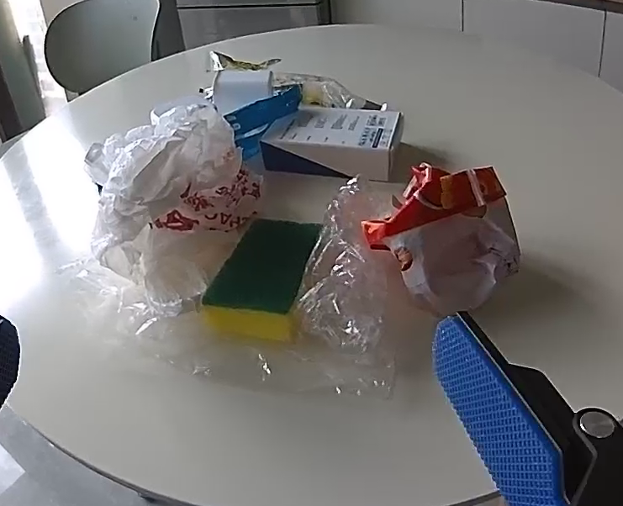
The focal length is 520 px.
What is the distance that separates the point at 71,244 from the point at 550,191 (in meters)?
0.410

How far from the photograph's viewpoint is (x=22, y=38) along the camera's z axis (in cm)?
166.3

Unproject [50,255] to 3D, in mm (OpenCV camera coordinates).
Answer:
(-216, 7, 394)

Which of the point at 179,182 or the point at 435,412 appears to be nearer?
the point at 435,412

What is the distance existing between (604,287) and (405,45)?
20.29 inches

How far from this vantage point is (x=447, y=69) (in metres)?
0.632

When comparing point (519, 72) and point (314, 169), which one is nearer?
point (314, 169)

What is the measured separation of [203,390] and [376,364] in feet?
0.330

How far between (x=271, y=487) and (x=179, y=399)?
8.0 cm

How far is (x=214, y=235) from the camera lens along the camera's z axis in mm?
367

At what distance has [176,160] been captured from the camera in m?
0.307

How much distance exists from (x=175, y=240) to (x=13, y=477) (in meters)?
0.967

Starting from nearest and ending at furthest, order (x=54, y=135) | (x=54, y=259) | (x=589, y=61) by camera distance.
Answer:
(x=54, y=259)
(x=54, y=135)
(x=589, y=61)

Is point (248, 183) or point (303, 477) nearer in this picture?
point (303, 477)

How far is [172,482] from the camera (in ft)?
0.794

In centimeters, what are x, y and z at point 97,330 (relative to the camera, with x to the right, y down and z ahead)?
(-14.3, 5.6, 32.9)

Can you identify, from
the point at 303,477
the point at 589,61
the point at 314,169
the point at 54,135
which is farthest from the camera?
the point at 589,61

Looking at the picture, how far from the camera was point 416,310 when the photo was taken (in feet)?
1.067

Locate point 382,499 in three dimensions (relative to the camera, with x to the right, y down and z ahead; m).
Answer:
(0.038, 0.121, 0.232)

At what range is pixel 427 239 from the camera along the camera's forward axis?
296 mm

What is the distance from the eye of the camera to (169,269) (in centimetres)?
34.2

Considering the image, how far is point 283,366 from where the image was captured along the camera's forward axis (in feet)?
0.986

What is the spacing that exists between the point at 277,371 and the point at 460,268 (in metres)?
0.124
